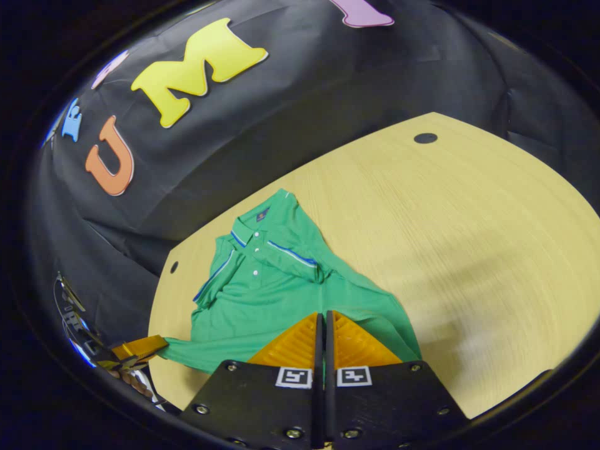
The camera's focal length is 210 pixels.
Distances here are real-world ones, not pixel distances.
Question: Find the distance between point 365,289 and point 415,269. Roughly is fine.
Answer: Roughly 0.07 m

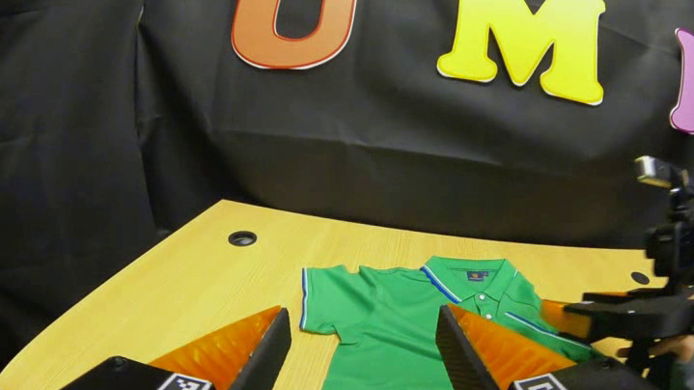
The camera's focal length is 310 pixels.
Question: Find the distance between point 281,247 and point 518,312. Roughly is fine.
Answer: Roughly 0.40 m

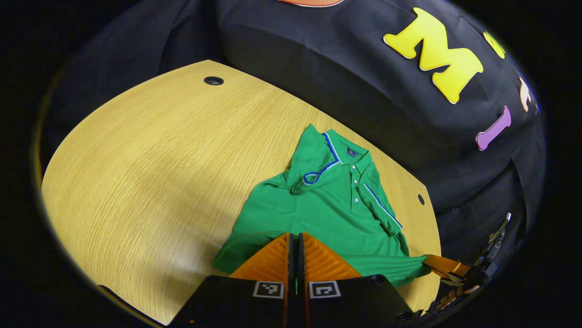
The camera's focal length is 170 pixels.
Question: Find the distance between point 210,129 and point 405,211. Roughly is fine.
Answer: Roughly 0.52 m

